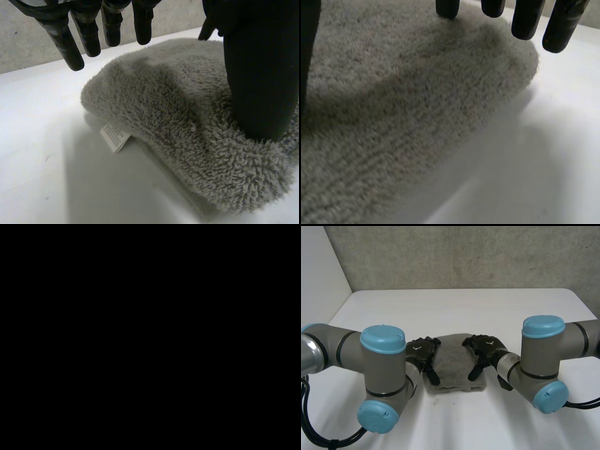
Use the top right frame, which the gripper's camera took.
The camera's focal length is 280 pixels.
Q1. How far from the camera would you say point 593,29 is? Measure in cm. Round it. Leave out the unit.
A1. 58

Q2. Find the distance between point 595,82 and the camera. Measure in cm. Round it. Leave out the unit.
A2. 30

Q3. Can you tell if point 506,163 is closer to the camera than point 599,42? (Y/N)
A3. Y

